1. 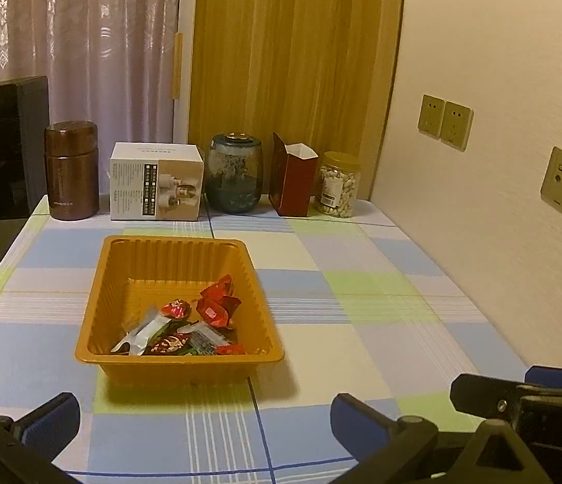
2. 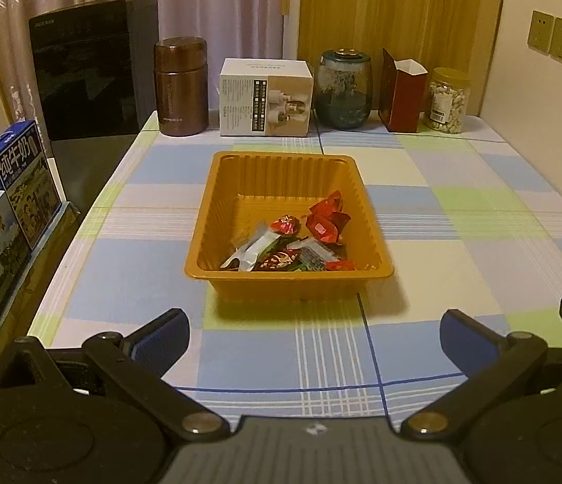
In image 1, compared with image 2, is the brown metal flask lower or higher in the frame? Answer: lower
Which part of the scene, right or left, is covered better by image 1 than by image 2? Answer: right
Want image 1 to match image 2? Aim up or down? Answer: down
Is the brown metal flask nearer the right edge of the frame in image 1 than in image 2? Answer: no
